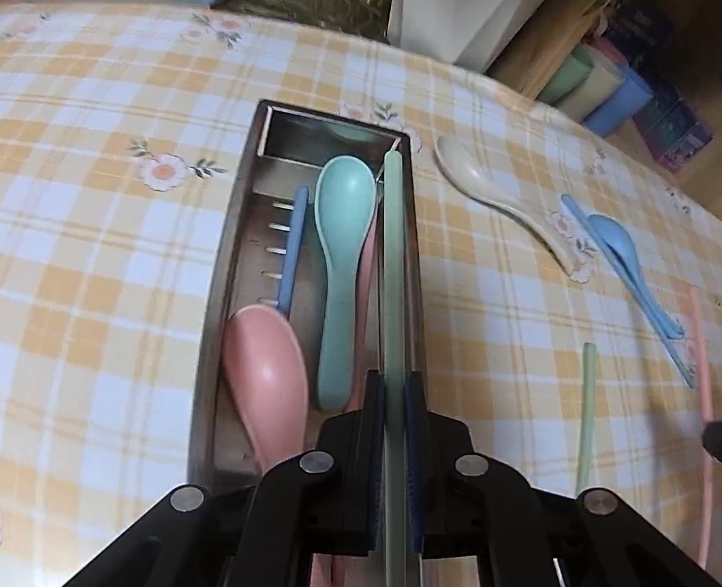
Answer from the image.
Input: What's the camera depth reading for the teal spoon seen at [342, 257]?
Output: About 22.5 cm.
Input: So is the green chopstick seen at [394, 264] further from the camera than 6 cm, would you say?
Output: yes
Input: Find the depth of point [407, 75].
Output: About 35.1 cm from the camera.
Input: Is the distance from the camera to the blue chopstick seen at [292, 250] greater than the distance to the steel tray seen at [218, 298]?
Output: yes
